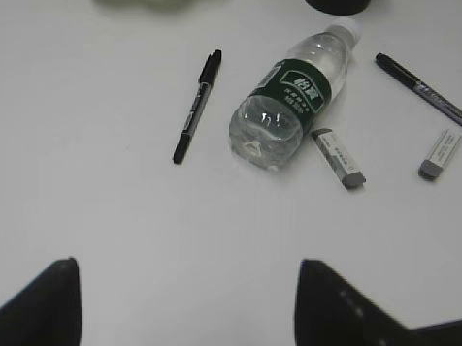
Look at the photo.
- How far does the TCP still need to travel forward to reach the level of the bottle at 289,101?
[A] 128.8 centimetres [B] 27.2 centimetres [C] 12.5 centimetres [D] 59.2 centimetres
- [B] 27.2 centimetres
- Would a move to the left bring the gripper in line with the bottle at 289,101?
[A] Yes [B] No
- [B] No
